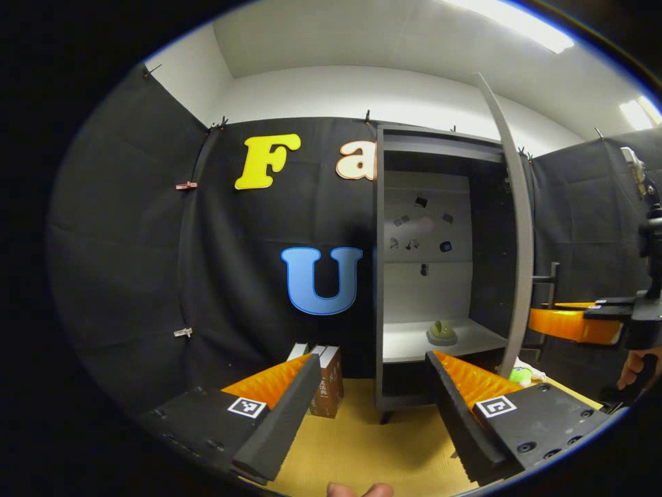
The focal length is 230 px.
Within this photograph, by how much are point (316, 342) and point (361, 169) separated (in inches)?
35.20

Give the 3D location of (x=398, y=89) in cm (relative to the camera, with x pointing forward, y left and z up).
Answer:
(95.8, -34.2, 110.1)

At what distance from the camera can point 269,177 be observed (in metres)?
0.922

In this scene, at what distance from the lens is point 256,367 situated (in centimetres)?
87.7

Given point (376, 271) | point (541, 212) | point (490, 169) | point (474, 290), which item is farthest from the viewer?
point (541, 212)

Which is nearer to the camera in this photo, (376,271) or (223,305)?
(376,271)

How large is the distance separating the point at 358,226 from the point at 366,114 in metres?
0.703

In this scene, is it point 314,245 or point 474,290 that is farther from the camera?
point 314,245

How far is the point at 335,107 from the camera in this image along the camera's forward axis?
966 millimetres

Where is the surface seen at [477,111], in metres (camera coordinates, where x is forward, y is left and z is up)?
(0.877, -0.840, 0.984)

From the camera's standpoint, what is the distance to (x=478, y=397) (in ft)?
0.214

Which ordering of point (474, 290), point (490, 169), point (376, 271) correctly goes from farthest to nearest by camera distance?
1. point (474, 290)
2. point (490, 169)
3. point (376, 271)

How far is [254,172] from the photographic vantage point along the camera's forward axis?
0.925m

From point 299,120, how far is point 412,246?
35.21 inches

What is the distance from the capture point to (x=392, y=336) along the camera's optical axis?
1.961 feet

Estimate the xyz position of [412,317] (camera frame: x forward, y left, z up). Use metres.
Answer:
(0.724, -0.286, -0.288)

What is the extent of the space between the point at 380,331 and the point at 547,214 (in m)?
1.281

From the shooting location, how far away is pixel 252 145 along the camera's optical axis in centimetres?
93.6

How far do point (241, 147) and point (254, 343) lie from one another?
105.4cm

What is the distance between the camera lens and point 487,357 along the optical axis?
17.19 inches

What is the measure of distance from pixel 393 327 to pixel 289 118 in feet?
3.892

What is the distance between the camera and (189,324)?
83.8 centimetres

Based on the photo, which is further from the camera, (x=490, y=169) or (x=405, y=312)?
(x=405, y=312)
